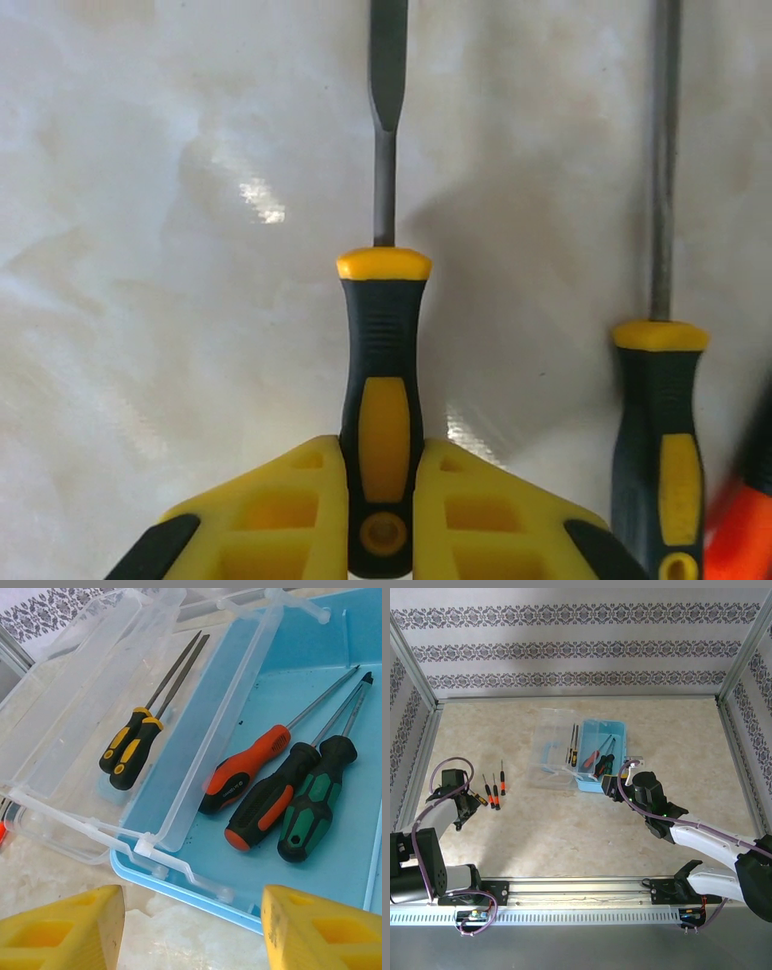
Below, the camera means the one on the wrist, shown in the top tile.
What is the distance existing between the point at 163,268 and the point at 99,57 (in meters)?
0.041

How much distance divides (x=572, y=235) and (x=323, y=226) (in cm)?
5.3

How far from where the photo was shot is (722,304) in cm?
10.8

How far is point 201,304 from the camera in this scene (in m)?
0.094

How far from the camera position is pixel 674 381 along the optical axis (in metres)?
0.096

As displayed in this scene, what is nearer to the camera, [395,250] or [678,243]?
[395,250]

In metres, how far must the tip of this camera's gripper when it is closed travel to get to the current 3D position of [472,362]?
0.029

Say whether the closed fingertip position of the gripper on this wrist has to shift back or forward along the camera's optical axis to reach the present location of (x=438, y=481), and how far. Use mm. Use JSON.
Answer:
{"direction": "back", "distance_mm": 20}

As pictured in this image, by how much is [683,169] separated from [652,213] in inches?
0.48

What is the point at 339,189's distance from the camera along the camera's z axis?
0.096m

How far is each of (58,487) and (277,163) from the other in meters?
0.078

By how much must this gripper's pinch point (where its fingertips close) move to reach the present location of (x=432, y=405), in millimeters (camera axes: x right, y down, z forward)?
(11, -10, 8)

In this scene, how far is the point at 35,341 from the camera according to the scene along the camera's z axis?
0.298 feet

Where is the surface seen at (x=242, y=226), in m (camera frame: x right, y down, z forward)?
(-0.027, -0.013, 0.094)

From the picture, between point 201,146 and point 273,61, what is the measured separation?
0.022 metres

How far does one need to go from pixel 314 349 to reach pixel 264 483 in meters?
0.031

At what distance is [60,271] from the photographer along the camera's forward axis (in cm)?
9.0

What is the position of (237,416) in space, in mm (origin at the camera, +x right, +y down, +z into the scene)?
(-29, 25, 97)

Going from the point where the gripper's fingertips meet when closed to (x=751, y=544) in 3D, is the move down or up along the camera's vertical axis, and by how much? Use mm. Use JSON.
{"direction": "down", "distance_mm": 21}

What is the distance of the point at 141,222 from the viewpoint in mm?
92

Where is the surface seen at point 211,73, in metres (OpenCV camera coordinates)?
(-0.032, -0.043, 0.091)

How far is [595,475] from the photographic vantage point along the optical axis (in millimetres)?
108

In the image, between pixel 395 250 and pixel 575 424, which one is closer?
pixel 395 250

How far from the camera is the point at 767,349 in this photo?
11.1cm
